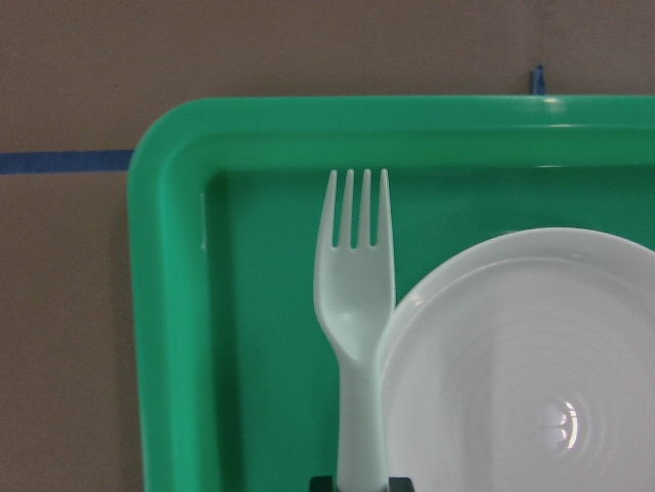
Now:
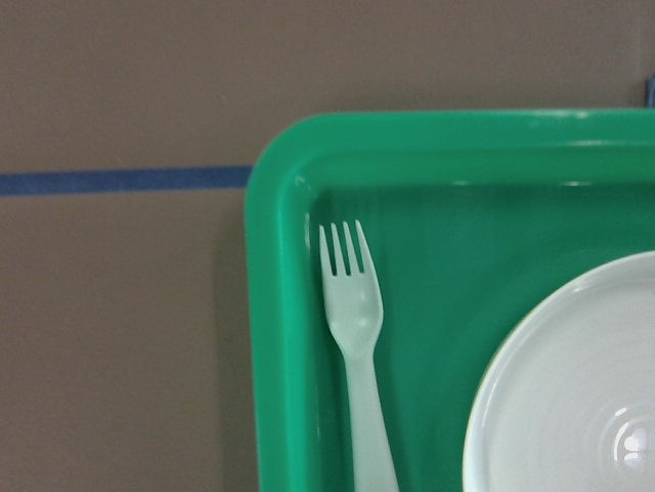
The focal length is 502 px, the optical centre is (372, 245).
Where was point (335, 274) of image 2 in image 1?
moved
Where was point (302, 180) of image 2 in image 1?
moved
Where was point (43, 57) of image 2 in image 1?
out of view
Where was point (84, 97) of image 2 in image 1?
out of view
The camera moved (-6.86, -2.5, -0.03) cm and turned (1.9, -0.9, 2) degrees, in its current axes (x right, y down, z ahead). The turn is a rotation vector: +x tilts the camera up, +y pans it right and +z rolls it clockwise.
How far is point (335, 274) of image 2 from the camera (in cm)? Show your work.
Same point in image 1: it moved, so can't triangulate
Depth ≈ 22.1 cm
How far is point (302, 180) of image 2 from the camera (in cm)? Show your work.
Same point in image 1: it moved, so can't triangulate
Depth ≈ 20.4 cm
